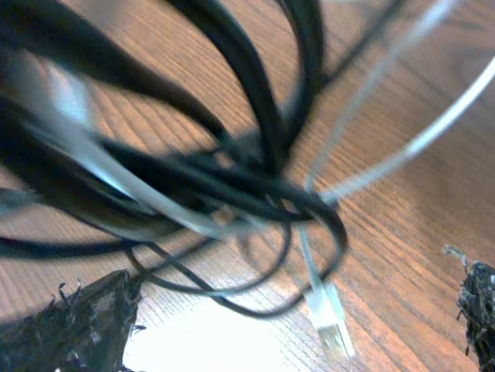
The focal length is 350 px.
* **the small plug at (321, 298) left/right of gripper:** Right
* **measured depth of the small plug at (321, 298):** 26.4 cm
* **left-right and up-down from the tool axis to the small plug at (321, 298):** 2.4 cm right, then 12.2 cm down
